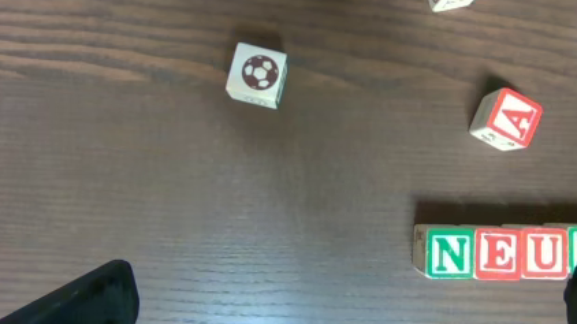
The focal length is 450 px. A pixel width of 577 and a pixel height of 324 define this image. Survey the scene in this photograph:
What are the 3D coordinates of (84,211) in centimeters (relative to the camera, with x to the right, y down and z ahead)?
(-12.3, 2.9, 29.3)

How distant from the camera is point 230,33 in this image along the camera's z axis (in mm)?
298

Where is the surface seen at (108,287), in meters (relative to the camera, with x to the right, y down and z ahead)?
(-0.035, 0.025, 0.096)

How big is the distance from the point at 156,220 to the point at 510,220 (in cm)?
23.1

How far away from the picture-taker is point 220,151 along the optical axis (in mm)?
293

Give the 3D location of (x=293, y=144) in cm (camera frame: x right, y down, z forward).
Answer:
(0.4, -1.2, 29.3)

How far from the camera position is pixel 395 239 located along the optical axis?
11.34 inches

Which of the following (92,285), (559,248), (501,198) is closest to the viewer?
(92,285)

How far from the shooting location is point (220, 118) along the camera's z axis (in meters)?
0.295

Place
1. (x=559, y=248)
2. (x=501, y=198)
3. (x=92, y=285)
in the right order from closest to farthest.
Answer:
1. (x=92, y=285)
2. (x=559, y=248)
3. (x=501, y=198)

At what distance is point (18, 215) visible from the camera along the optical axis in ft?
0.962

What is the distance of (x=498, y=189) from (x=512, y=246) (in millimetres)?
46

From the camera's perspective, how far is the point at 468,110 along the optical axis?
11.50 inches

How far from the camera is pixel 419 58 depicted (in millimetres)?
295

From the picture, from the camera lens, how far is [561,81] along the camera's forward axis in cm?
29.2

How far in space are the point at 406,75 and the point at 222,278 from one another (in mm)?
178

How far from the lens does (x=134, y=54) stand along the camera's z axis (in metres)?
0.298

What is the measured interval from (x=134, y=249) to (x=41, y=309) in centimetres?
21.8

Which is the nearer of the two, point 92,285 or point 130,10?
point 92,285

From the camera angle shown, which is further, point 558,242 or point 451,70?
point 451,70

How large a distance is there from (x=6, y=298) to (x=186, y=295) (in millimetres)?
103

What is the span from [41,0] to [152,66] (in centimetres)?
8.3
